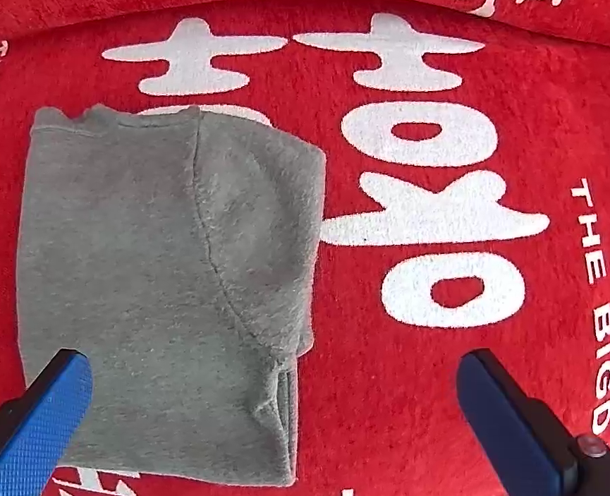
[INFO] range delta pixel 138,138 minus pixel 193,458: 5.3 cm
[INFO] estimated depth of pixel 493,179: 34.5 cm
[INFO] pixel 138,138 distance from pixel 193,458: 23.4 cm
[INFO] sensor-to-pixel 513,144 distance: 35.5 cm
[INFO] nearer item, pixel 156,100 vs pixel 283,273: Pixel 283,273
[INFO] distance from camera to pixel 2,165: 34.9 cm
